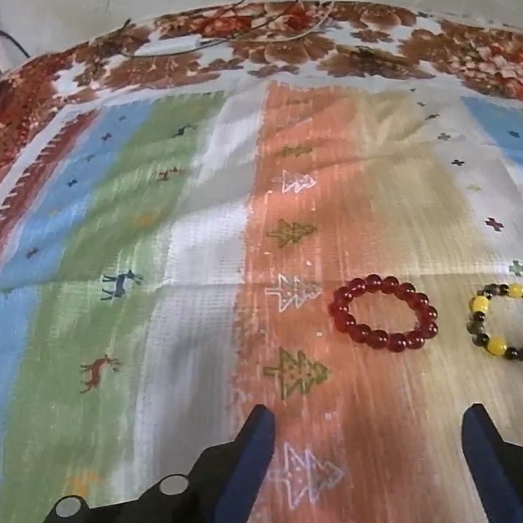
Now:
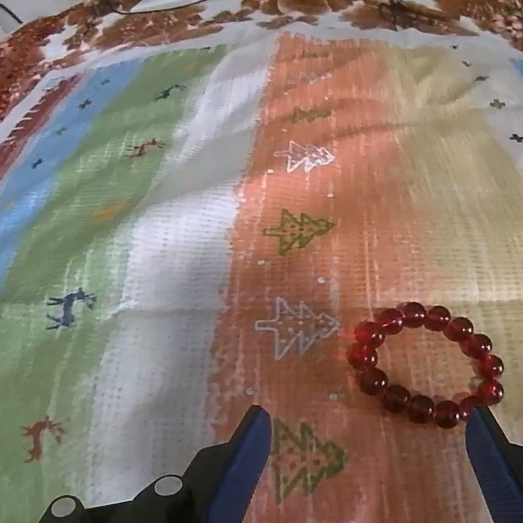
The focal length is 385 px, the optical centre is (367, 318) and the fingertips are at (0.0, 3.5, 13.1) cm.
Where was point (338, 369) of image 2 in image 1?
[322, 317]
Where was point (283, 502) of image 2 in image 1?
[286, 399]
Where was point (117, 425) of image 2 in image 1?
[164, 356]
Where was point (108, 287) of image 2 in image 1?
[153, 270]
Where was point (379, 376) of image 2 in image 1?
[349, 318]
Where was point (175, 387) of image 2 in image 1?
[208, 331]
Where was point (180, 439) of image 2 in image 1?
[213, 363]
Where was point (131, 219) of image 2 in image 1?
[169, 223]
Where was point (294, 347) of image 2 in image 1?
[292, 304]
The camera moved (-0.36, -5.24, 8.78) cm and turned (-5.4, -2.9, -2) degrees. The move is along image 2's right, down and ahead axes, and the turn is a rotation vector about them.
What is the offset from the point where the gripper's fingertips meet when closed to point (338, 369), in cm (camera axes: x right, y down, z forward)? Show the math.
In image 1: (322, 317)
Lens distortion: small
Without the rotation = (322, 317) rotated by (5.4, 2.9, 2) degrees = (342, 279)
Disparity in y = 279 − 369 = -90 px
Pixels from centre = 279 − 318 = -39 px
Depth = (focal length × move down − pixels from centre × move ahead) ÷ disparity = (385 × (-5.24) − (-39) × 8.78) ÷ (-90) = (-2017.4 − (-342.42)) ÷ (-90) = -1674.98 ÷ (-90) = 18.6 cm
Right of the camera = (x − centre x) × depth ÷ focal length = (338 − 367) × 18.6 ÷ 385 = -1.4 cm
Down from the camera = (y − centre y) × depth ÷ focal length = (369 − 318) × 18.6 ÷ 385 = 2.5 cm
From the fingertips = (right, down, depth) − fingertips = (-1.4, 2.5, 18.6) − (0.0, 3.5, 13.1) = (-1.4, -1.0, 5.5) cm
Between the fingers? no
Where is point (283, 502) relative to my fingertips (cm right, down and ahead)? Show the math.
In image 1: (286, 399)
Lens distortion: too large to triangulate
Depth by eye ≈ 14.8 cm
Right of the camera ≈ -3.6 cm
Down from the camera ≈ 7.8 cm
From the fingertips = (right, down, depth) − fingertips = (-3.6, 7.8, 14.8) − (0.0, 3.5, 13.1) = (-3.6, 4.3, 1.7) cm
Between the fingers? no
